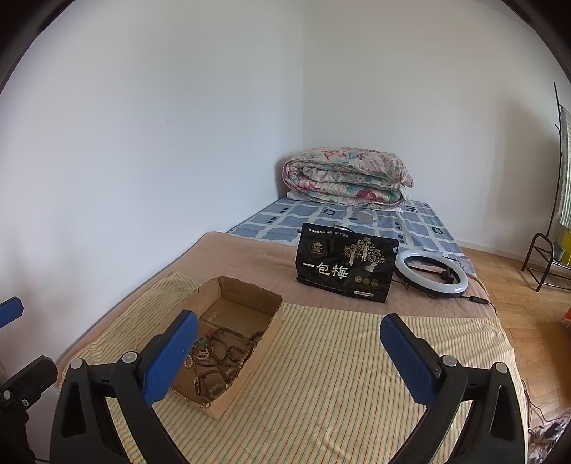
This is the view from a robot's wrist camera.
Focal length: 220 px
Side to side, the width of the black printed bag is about 15.0 cm.
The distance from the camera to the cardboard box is 47.1 cm.
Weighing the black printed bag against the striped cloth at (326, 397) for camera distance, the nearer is the striped cloth.
